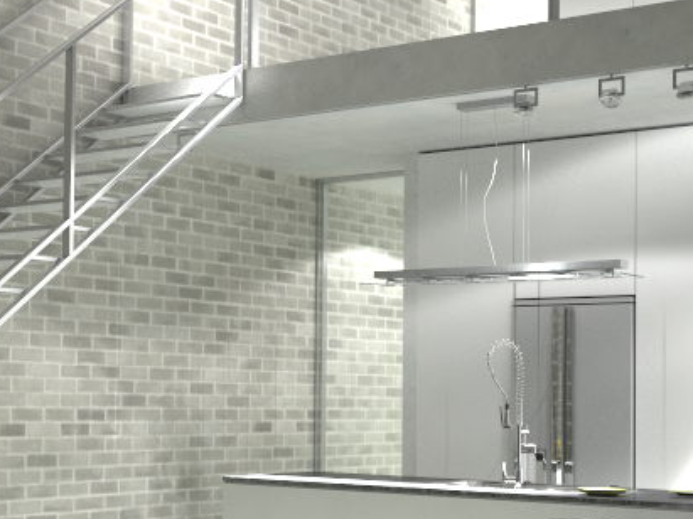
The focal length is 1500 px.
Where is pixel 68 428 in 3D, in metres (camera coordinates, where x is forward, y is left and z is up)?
(8.61, 1.62, -0.99)

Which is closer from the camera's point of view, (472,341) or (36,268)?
(36,268)

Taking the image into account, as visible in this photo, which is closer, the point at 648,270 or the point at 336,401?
the point at 648,270

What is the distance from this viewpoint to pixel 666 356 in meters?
8.79

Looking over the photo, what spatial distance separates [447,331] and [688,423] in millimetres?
1611

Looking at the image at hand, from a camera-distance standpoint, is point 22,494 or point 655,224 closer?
point 22,494

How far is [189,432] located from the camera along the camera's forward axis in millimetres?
9578

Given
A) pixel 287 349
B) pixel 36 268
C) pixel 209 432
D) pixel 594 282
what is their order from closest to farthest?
1. pixel 36 268
2. pixel 594 282
3. pixel 209 432
4. pixel 287 349

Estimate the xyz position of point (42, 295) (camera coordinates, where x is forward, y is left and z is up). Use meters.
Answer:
(8.48, 1.74, -0.20)

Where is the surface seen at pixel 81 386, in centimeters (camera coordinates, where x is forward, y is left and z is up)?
(873, 156, -75)

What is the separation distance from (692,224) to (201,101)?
2.85 metres

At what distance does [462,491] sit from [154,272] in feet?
9.55

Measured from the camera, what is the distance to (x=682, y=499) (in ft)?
22.8

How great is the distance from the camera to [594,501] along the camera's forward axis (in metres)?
6.92

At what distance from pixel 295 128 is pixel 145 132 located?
0.90 meters

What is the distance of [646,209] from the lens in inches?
352

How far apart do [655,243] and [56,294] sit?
345 cm

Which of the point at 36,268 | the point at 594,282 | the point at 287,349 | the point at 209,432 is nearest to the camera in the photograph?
the point at 36,268

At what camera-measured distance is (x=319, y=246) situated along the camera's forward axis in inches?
429

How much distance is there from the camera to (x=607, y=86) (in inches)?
308

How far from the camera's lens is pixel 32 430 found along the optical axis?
27.4 ft

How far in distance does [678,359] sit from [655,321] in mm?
261

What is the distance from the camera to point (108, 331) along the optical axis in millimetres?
8962
